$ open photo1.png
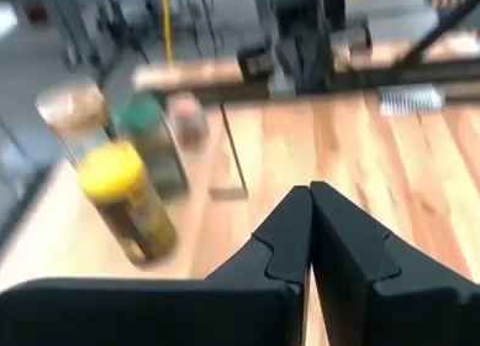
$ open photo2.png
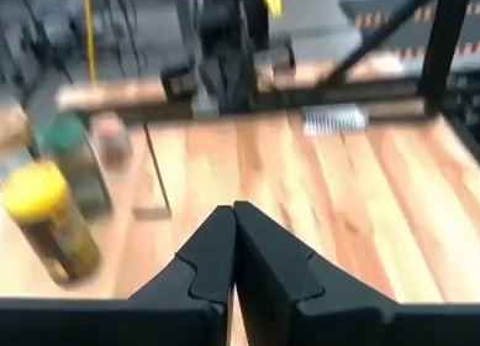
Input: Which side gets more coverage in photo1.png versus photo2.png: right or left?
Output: left
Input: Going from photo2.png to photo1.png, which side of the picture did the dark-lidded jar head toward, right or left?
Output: right
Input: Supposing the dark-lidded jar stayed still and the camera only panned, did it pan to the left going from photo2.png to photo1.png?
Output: yes
